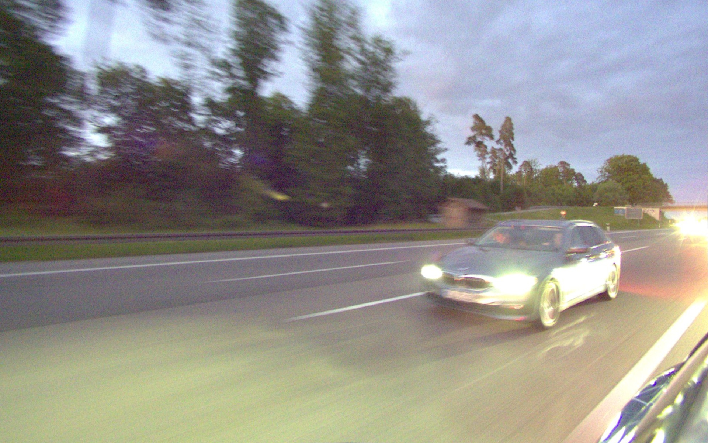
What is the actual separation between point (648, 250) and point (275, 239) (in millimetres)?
18624

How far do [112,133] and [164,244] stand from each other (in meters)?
53.2

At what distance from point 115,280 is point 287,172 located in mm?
61318

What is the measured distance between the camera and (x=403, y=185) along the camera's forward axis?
44.3 m

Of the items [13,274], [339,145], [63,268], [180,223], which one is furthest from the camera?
[339,145]

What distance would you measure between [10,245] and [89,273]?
435 cm

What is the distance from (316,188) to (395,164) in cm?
1286

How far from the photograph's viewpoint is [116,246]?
13.8m

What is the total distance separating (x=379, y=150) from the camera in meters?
42.0

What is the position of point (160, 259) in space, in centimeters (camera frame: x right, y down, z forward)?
(-636, 137, 1233)

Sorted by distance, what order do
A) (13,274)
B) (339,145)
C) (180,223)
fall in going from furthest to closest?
(339,145), (180,223), (13,274)

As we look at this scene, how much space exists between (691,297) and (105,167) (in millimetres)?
68879

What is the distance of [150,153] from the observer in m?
64.5

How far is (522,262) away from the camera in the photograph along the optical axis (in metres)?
5.16

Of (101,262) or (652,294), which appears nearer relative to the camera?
(652,294)

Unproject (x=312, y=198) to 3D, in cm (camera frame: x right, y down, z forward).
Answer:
(-337, -163, 3323)

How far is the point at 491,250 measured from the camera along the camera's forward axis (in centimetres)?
603

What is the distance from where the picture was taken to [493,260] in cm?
538

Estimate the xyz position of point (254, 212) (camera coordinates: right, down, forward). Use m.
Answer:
(-7.74, -0.39, 29.96)

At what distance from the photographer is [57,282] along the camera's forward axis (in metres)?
8.03

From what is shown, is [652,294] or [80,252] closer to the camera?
[652,294]

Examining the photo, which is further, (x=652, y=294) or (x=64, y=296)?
(x=652, y=294)

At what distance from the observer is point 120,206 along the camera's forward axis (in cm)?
2616
